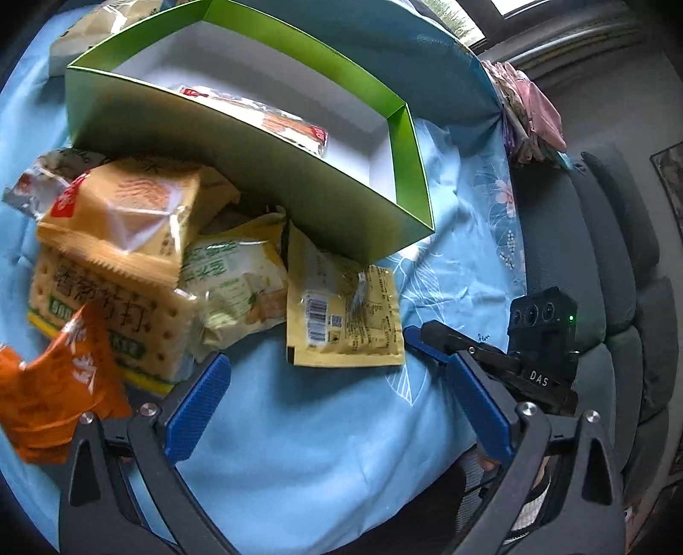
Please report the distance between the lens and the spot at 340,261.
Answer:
19.3 cm
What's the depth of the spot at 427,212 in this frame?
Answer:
18.2 cm
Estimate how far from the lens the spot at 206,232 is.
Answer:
13.0 cm
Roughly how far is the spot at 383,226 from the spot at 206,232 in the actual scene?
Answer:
11.1 cm
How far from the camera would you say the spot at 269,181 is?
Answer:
13.6 cm
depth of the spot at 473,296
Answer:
35.2 cm
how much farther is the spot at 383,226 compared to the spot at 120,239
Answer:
10.0 cm
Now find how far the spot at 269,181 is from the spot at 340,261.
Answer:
8.1 cm
